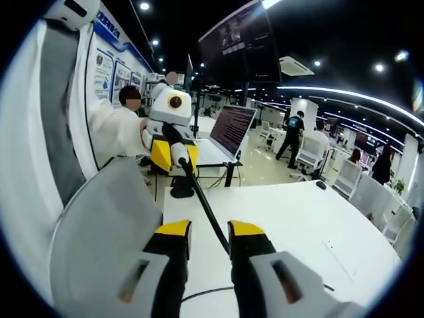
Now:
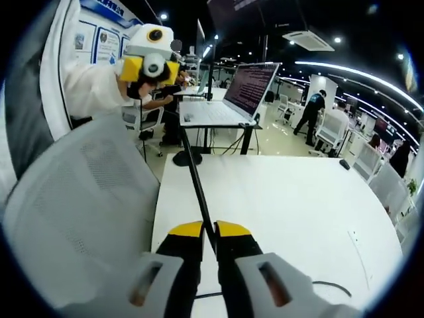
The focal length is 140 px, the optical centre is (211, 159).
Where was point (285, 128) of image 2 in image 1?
[268, 153]
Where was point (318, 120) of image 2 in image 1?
[299, 143]
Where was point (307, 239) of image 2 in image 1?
[284, 249]
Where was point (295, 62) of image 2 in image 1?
[277, 87]
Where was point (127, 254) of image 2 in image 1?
hidden
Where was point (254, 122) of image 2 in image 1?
[236, 160]
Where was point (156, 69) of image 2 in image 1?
moved
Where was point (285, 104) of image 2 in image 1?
[267, 130]
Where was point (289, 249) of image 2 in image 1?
hidden
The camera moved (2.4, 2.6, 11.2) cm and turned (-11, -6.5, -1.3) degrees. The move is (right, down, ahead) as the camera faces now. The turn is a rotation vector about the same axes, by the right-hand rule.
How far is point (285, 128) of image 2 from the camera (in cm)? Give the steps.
Same point in image 1: (268, 153)
Lens distortion: too large to triangulate
Depth by eye ~ 359.5 cm
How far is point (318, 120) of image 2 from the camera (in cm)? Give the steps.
Same point in image 1: (299, 143)
Lens distortion: too large to triangulate
Depth by eye ~ 247.0 cm
